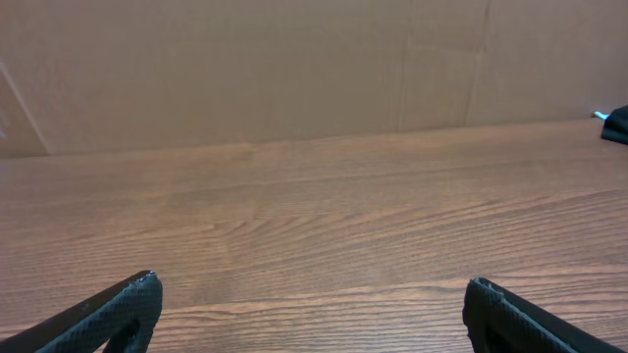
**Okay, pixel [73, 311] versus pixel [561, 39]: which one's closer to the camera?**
Pixel [73, 311] is closer to the camera.

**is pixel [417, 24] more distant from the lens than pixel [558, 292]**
yes

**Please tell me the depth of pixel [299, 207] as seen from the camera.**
The camera is 16.6 in from pixel [299, 207].

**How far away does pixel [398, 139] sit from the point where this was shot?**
23.8 in or so.

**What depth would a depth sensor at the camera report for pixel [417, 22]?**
Estimated at 21.3 in.

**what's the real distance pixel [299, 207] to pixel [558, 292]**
They're about 11.3 in apart.

